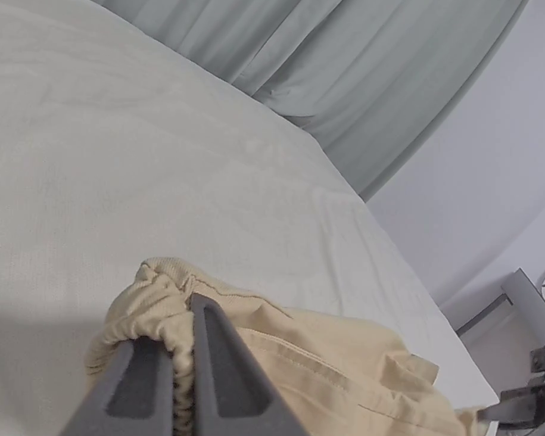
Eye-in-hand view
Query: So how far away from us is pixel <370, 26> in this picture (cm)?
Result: roughly 126.2 cm
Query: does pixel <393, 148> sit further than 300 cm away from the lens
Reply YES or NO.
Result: NO
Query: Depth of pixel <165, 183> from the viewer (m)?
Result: roughly 0.391 m
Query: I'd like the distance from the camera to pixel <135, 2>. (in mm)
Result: roughly 810 mm
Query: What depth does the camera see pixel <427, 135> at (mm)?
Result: roughly 2015 mm
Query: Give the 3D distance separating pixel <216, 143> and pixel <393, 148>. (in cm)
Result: roughly 165.3 cm
